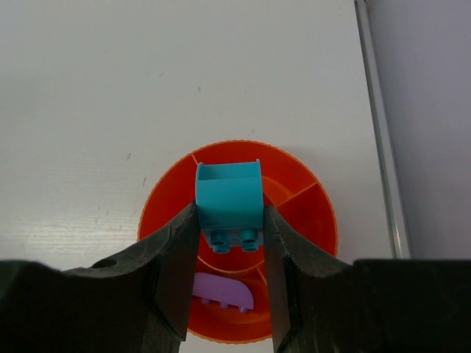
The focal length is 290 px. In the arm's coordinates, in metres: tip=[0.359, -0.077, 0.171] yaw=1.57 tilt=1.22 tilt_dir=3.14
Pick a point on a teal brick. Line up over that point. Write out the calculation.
Teal brick: pixel (229, 202)
Going straight down, the gripper lands at: (231, 210)
Gap right in the picture ≈ -0.001 m
Gap up in the picture ≈ 0.001 m
Picture right, in the arm's axes = (cos(yaw), sin(yaw)) = (cos(1.57), sin(1.57)) = (0.001, 1.000)
Picture up, in the arm's axes = (-sin(yaw), cos(yaw)) = (-1.000, 0.001)
Move = gap right × picture right + gap up × picture up = -0.001 × (0.001, 1.000) + 0.001 × (-1.000, 0.001) = (-0.001, -0.001) m
Target = tip + move = (0.359, -0.077) + (-0.001, -0.001) = (0.358, -0.078) m
Length of the move = √((-0.001)² + (-0.001)²) = 0.001 m
Lined up before the move (within 0.02 m)? 0.001 < 0.02, so yes
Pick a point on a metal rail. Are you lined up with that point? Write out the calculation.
Metal rail: pixel (379, 132)
Going straight down, the gripper lands at: (231, 210)
Gap right in the picture ≈ 0.169 m
Gap up in the picture ≈ 0.132 m
Picture right, in the arm's axes = (cos(yaw), sin(yaw)) = (cos(1.57), sin(1.57)) = (0.001, 1.000)
Picture up, in the arm's axes = (-sin(yaw), cos(yaw)) = (-1.000, 0.001)
Move = gap right × picture right + gap up × picture up = 0.169 × (0.001, 1.000) + 0.132 × (-1.000, 0.001) = (-0.132, 0.169) m
Target = tip + move = (0.359, -0.077) + (-0.132, 0.169) = (0.227, 0.092) m
Length of the move = √((-0.132)² + 0.169²) = 0.214 m
Lined up (within 0.02 m)? 0.214 ≥ 0.02, so no
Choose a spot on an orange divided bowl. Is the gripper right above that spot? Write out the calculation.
Orange divided bowl: pixel (302, 213)
Going straight down, the gripper lands at: (231, 210)
Gap right in the picture ≈ 0.053 m
Gap up in the picture ≈ 0.016 m
Picture right, in the arm's axes = (cos(yaw), sin(yaw)) = (cos(1.57), sin(1.57)) = (0.001, 1.000)
Picture up, in the arm's axes = (-sin(yaw), cos(yaw)) = (-1.000, 0.001)
Move = gap right × picture right + gap up × picture up = 0.053 × (0.001, 1.000) + 0.016 × (-1.000, 0.001) = (-0.016, 0.053) m
Target = tip + move = (0.359, -0.077) + (-0.016, 0.053) = (0.343, -0.024) m
Length of the move = √((-0.016)² + 0.053²) = 0.055 m
Lined up (within 0.02 m)? 0.055 ≥ 0.02, so no
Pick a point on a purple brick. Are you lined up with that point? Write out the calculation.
Purple brick: pixel (221, 293)
Going straight down, the gripper lands at: (231, 210)
Gap right in the picture ≈ -0.012 m
Gap up in the picture ≈ -0.045 m
Picture right, in the arm's axes = (cos(yaw), sin(yaw)) = (cos(1.57), sin(1.57)) = (0.001, 1.000)
Picture up, in the arm's axes = (-sin(yaw), cos(yaw)) = (-1.000, 0.001)
Move = gap right × picture right + gap up × picture up = -0.012 × (0.001, 1.000) + (-0.045) × (-1.000, 0.001) = (0.045, -0.012) m
Target = tip + move = (0.359, -0.077) + (0.045, -0.012) = (0.404, -0.089) m
Length of the move = √(0.045² + (-0.012)²) = 0.047 m
Lined up (within 0.02 m)? 0.047 ≥ 0.02, so no
